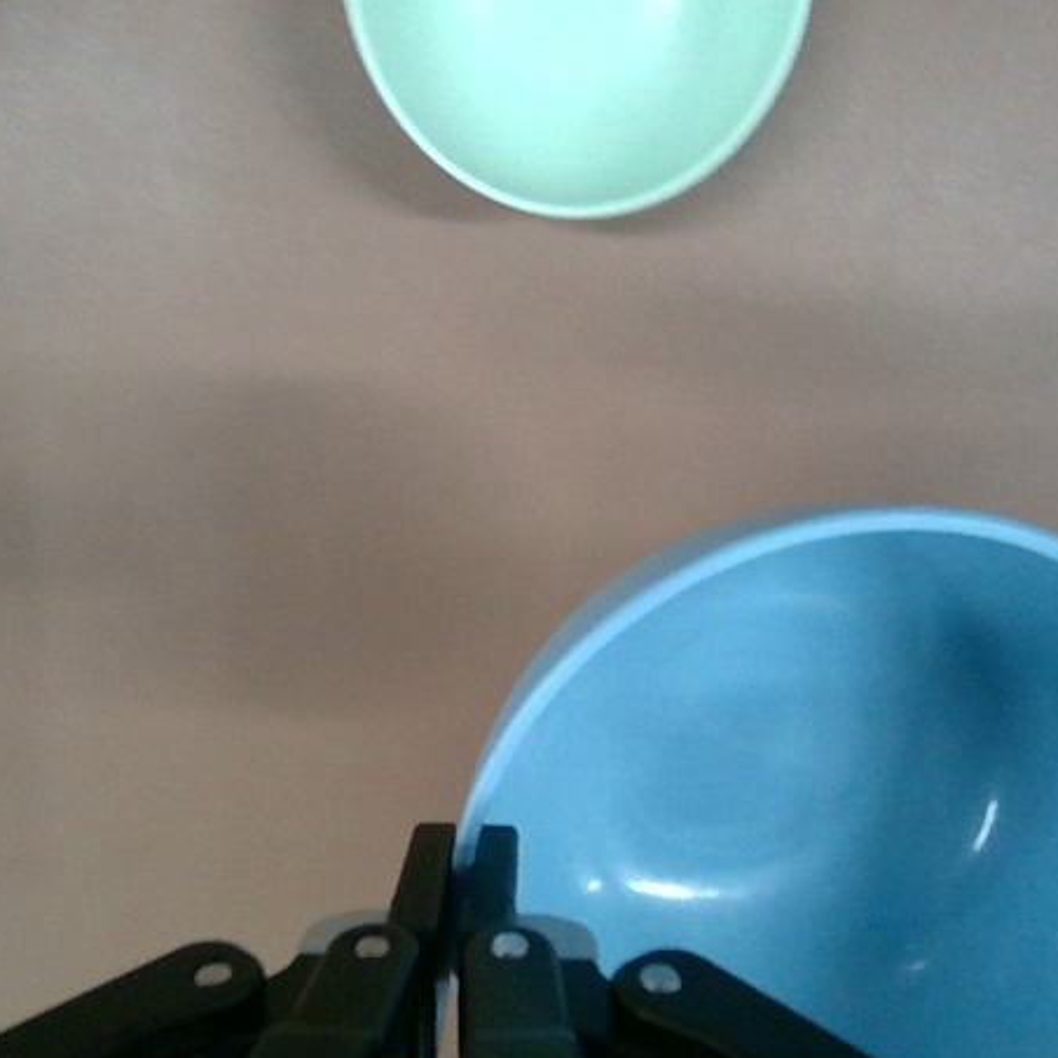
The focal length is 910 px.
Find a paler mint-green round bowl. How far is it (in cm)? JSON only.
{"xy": [572, 106], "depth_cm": 31.0}
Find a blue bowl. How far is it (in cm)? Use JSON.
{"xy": [890, 761], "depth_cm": 18.9}
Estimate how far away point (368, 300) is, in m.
0.338
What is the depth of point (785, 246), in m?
0.340
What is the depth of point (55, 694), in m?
0.386
